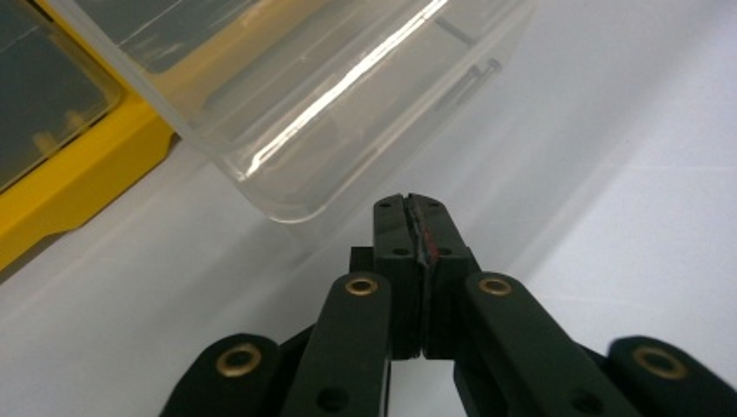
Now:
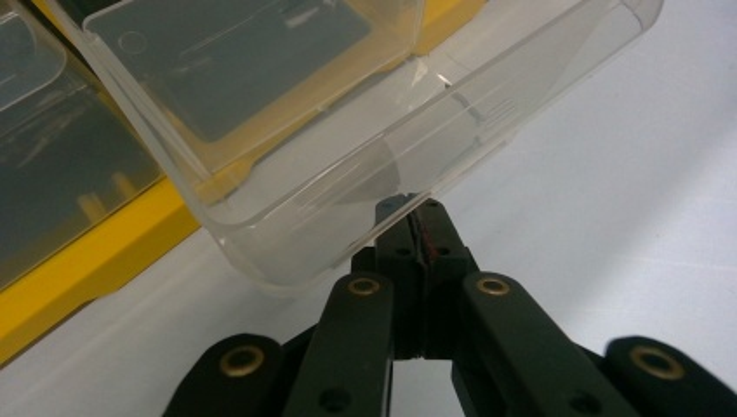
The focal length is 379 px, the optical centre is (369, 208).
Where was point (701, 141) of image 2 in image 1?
[676, 44]
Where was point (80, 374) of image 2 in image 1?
[51, 303]
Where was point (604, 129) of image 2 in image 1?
[571, 40]
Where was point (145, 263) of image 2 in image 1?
[107, 197]
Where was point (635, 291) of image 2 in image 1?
[601, 196]
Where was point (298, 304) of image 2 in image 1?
[257, 228]
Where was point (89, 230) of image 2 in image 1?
[45, 161]
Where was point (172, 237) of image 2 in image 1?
[132, 170]
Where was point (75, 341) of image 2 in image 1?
[45, 273]
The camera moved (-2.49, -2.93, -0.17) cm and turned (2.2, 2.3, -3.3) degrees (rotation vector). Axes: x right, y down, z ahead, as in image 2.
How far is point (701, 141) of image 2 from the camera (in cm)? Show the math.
Same point in image 1: (676, 44)
Lens distortion: small
Without the rotation = (676, 44) rotated by (-2.2, -2.3, 3.3) degrees = (655, 82)
Parallax in y = 82 - 141 = -59 px
Pixels from centre = 82 - 208 = -126 px
Depth = (focal length * move down - pixels from centre * move ahead) / parallax = (379 * (-2.93) - (-126) * (-0.17)) / (-59) = (-1110.47 - 21.42) / (-59) = -1131.89 / (-59) = 19.2 cm
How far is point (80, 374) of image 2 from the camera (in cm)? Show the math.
Same point in image 1: (51, 303)
Lens distortion: small
Without the rotation = (51, 303) rotated by (-2.2, -2.3, 3.3) degrees = (15, 303)
Parallax in y = 303 - 374 = -71 px
Pixels from centre = 303 - 208 = 95 px
Depth = (focal length * move down - pixels from centre * move ahead) / parallax = (379 * (-2.93) - 95 * (-0.17)) / (-71) = (-1110.47 - (-16.15)) / (-71) = -1094.32 / (-71) = 15.4 cm
